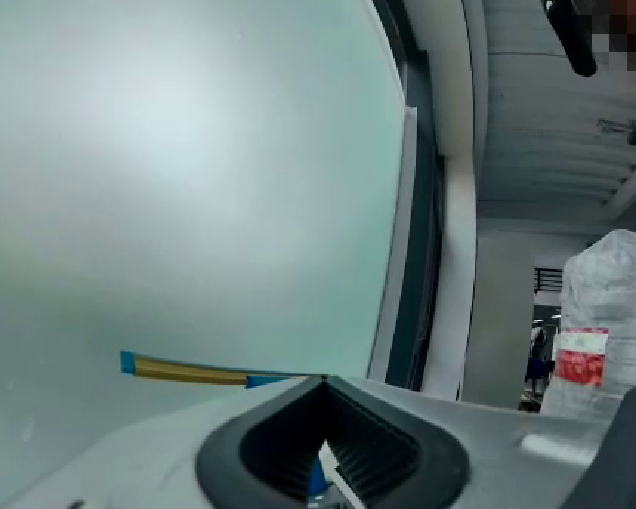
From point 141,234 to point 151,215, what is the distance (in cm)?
1.7

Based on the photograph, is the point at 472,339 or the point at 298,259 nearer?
the point at 298,259

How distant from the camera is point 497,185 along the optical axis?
6.975 feet

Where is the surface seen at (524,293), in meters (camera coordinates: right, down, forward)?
(1.346, 0.241, 1.136)

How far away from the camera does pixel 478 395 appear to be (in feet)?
3.521

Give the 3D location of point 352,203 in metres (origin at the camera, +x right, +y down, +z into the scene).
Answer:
(0.070, -0.103, 0.443)

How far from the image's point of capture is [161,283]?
0.515 ft

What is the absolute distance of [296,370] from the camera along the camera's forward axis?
0.316m

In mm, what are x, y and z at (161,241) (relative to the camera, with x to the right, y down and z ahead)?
(-123, -11, 156)

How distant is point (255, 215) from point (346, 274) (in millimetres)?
252

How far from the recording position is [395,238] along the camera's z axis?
70.5 centimetres

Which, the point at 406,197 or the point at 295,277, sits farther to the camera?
the point at 406,197

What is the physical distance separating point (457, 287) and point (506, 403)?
82.8 cm

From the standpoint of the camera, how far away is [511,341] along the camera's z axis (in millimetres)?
1095

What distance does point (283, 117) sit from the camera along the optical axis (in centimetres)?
25.9

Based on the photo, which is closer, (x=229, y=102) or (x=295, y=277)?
(x=229, y=102)

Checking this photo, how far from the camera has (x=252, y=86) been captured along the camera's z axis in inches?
8.39

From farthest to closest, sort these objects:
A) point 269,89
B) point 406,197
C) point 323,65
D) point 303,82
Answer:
point 406,197
point 323,65
point 303,82
point 269,89

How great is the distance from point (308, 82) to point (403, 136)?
657mm

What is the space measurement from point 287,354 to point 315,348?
0.076 metres

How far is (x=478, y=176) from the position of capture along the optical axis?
192.7cm

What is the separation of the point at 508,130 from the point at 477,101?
1.920ft

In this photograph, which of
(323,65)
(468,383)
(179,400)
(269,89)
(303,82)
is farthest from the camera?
(468,383)
